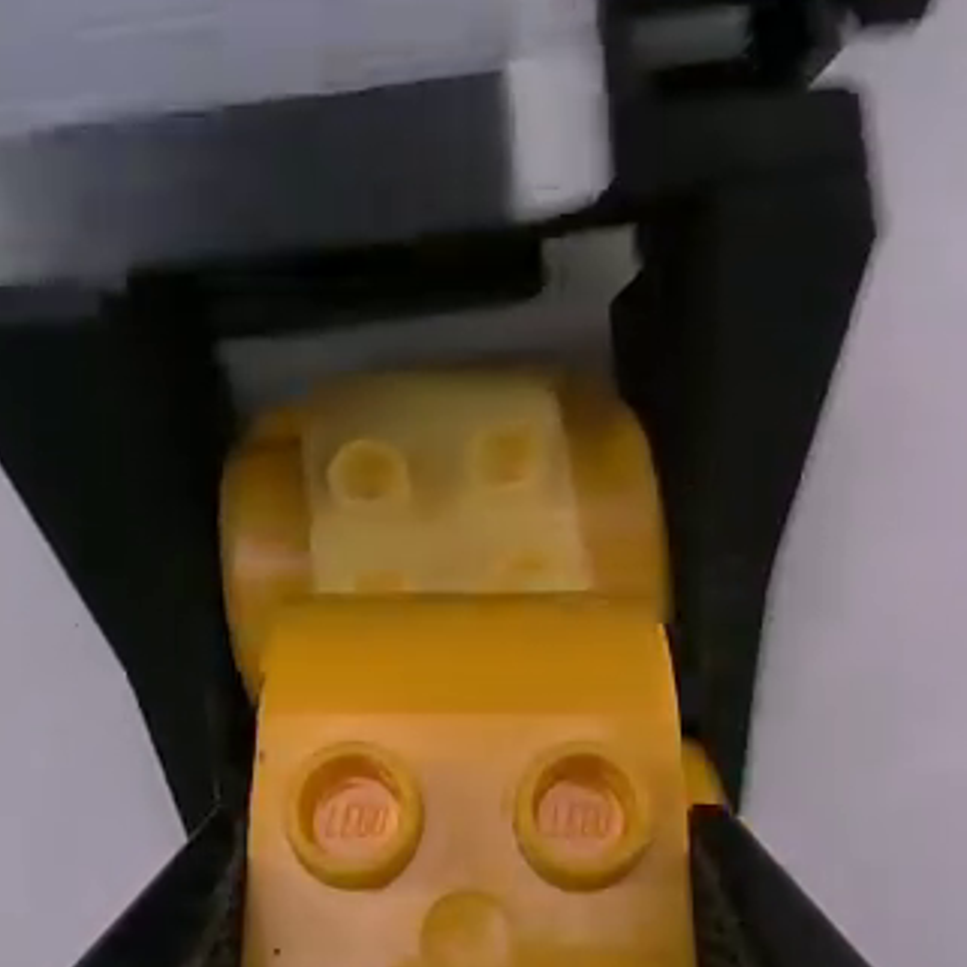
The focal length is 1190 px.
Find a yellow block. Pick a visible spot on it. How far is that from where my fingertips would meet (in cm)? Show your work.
Where the fingertips would meet: pixel (476, 878), depth: about 9.5 cm
Yellow block: pixel (468, 926), depth: about 8.4 cm
Forward = object depth - fingertip depth = 8.4 - 9.5 = -1.1 cm
Right of the fingertips: about -0.1 cm
Down from the fingertips: about -0.1 cm
Total distance = sqrt(forward^2 + right^2 + down^2) = sqrt((-1.1)^2 + (-0.1)^2 + (-0.1)^2) = 1.1 cm
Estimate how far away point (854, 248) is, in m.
0.121
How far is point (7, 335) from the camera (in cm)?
12.3
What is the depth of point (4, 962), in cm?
15.8
